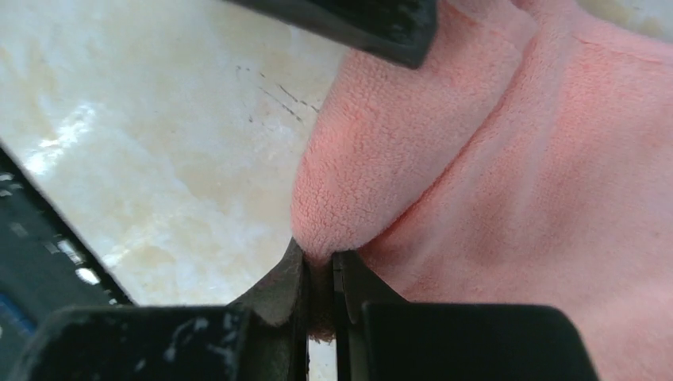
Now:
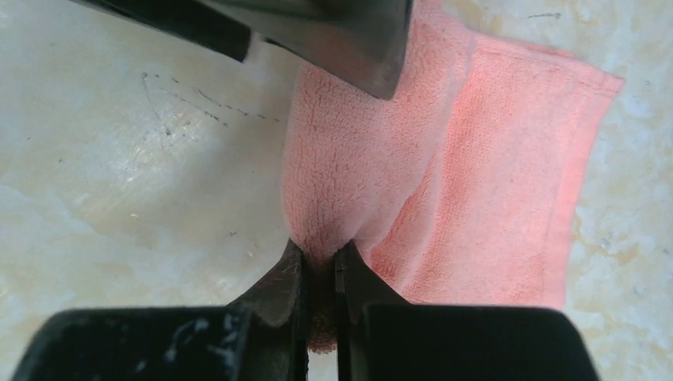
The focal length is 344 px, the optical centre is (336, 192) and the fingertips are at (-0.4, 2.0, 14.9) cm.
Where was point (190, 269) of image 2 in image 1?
[253, 240]
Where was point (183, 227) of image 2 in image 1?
[252, 202]
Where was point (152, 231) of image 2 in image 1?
[229, 200]
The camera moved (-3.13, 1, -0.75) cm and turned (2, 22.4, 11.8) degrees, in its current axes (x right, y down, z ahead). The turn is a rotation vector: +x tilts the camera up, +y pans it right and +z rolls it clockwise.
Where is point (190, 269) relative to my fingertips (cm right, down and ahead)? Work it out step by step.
In image 1: (253, 240)
Lens distortion: small
Corrected for the turn = (253, 240) rotated by (-2, -22.4, -11.8) degrees = (103, 298)
Parallax in x = 103 - 190 = -87 px
Pixels from centre = 103 - 336 = -233 px
Depth = (focal length * move right - pixels from centre * move ahead) / parallax = (344 * (-3.13) - (-233) * (-0.75)) / (-87) = (-1076.72 - 174.75) / (-87) = -1251.47 / (-87) = 14.4 cm
Right of the camera = (x - centre x) * depth / focal length = (190 - 336) * 14.4 / 344 = -6.1 cm
Down from the camera = (y - centre y) * depth / focal length = (269 - 192) * 14.4 / 344 = 3.2 cm
Offset = (right, down, depth) - fingertips = (-6.1, 3.2, 14.4) - (-0.4, 2.0, 14.9) = (-5.7, 1.2, -0.5) cm
Between the fingers? no
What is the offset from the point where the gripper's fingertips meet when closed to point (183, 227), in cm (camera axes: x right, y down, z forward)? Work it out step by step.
In image 1: (252, 202)
Lens distortion: small
Corrected for the turn = (252, 202) rotated by (-2, -22.4, -11.8) degrees = (92, 254)
Parallax in x = 92 - 183 = -91 px
Pixels from centre = 92 - 336 = -244 px
Depth = (focal length * move right - pixels from centre * move ahead) / parallax = (344 * (-3.13) - (-244) * (-0.75)) / (-91) = (-1076.72 - 183) / (-91) = -1259.72 / (-91) = 13.8 cm
Right of the camera = (x - centre x) * depth / focal length = (183 - 336) * 13.8 / 344 = -6.1 cm
Down from the camera = (y - centre y) * depth / focal length = (227 - 192) * 13.8 / 344 = 1.4 cm
Offset = (right, down, depth) - fingertips = (-6.1, 1.4, 13.8) - (-0.4, 2.0, 14.9) = (-5.7, -0.6, -1.1) cm
Between the fingers? no
